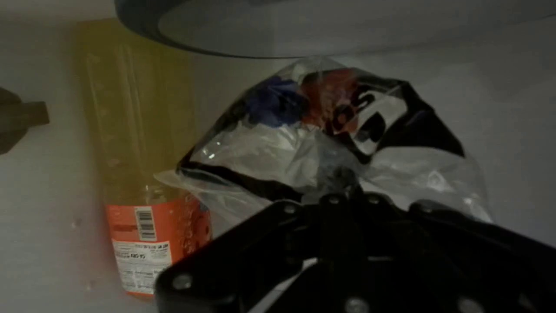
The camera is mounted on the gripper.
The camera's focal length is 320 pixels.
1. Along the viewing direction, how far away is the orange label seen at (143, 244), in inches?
10.9 inches
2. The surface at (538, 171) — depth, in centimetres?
35.4 centimetres
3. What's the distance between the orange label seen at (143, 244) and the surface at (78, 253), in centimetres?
6.3 centimetres
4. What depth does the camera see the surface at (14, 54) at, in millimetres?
226 millimetres
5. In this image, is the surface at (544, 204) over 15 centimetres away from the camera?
yes
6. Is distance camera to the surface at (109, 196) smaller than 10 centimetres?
no
